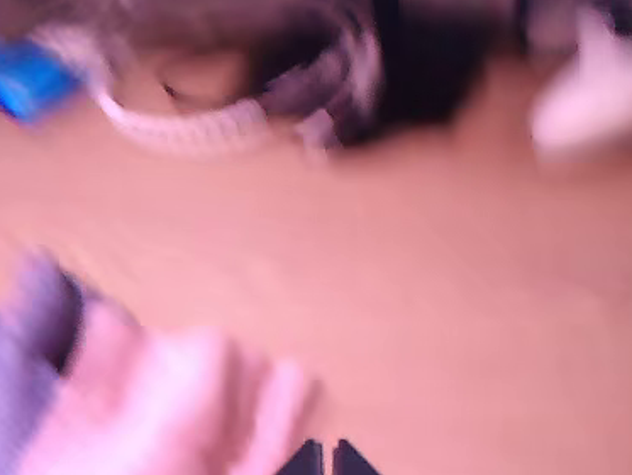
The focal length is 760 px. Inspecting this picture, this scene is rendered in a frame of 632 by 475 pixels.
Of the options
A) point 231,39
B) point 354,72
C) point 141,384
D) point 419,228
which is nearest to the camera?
point 141,384

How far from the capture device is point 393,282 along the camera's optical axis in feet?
1.406

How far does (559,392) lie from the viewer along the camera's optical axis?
35.1cm

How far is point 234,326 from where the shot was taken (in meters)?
0.422

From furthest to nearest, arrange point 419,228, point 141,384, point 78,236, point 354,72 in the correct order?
1. point 354,72
2. point 78,236
3. point 419,228
4. point 141,384

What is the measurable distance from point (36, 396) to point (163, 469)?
9.8 centimetres

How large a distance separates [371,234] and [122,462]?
0.713 feet

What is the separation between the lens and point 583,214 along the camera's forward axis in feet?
1.459

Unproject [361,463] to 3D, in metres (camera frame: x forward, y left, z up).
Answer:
(0.117, -0.007, -0.035)

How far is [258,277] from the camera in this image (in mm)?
451

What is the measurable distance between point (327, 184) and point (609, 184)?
0.174 metres

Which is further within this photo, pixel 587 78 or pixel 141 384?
pixel 587 78

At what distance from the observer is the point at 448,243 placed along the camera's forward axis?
447 millimetres

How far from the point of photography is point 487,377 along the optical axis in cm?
36.6

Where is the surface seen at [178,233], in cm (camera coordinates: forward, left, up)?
(49.9, 8.9, 0.3)

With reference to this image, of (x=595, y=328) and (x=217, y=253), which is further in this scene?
(x=217, y=253)

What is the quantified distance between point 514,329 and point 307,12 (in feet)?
1.256

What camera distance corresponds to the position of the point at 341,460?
118mm

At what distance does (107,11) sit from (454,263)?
18.53 inches

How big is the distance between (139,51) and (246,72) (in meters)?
0.120

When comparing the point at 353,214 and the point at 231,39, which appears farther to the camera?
the point at 231,39

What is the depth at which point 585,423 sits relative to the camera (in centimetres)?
33.7

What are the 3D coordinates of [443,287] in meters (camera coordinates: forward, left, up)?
(0.418, -0.070, -0.027)
